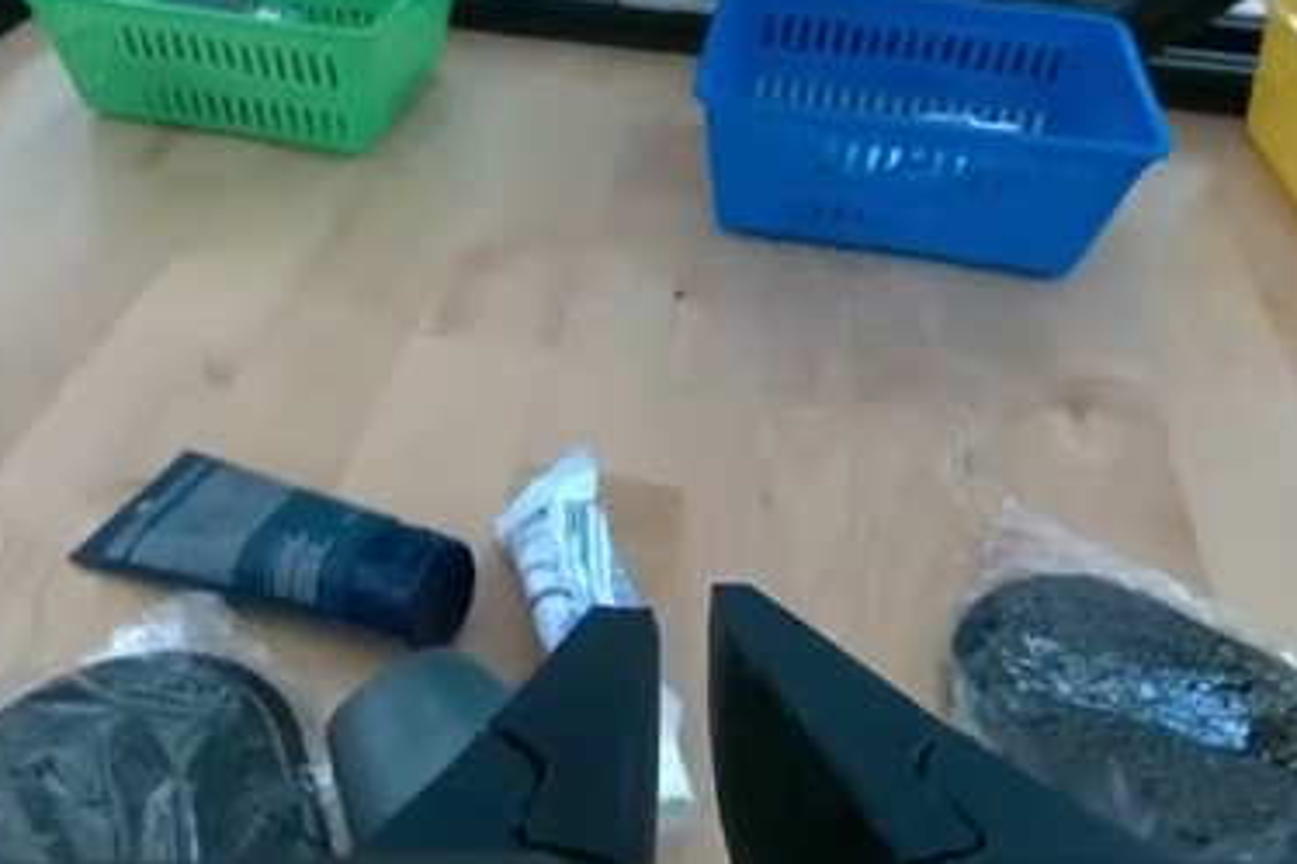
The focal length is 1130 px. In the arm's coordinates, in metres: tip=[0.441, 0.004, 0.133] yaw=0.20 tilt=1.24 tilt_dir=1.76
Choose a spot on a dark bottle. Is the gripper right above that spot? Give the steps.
Dark bottle: pixel (286, 553)
Where the gripper would land: below the picture
Error right in the picture ≈ -0.072 m
Error up in the picture ≈ 0.113 m
Picture right, in the arm's axes = (cos(yaw), sin(yaw)) = (cos(0.20), sin(0.20)) = (0.980, 0.199)
Picture up, in the arm's axes = (-sin(yaw), cos(yaw)) = (-0.199, 0.980)
Move = error right · picture right + error up · picture up = -0.072 · (0.980, 0.199) + 0.113 · (-0.199, 0.980) = (-0.093, 0.096) m
Goal = tip + move = (0.441, 0.004) + (-0.093, 0.096) = (0.348, 0.100) m
Distance to move = √((-0.093)² + 0.096²) = 0.134 m
Lined up (within 0.02 m)? 0.134 ≥ 0.02, so no
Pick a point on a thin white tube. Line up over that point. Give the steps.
Thin white tube: pixel (567, 536)
Where the gripper would land: below the picture
Error right in the picture ≈ -0.007 m
Error up in the picture ≈ 0.117 m
Picture right, in the arm's axes = (cos(yaw), sin(yaw)) = (cos(0.20), sin(0.20)) = (0.980, 0.199)
Picture up, in the arm's axes = (-sin(yaw), cos(yaw)) = (-0.199, 0.980)
Move = error right · picture right + error up · picture up = -0.007 · (0.980, 0.199) + 0.117 · (-0.199, 0.980) = (-0.030, 0.113) m
Goal = tip + move = (0.441, 0.004) + (-0.030, 0.113) = (0.411, 0.117) m
Distance to move = √((-0.030)² + 0.113²) = 0.117 m
Lined up before moving (within 0.02 m)? 0.117 ≥ 0.02, so no
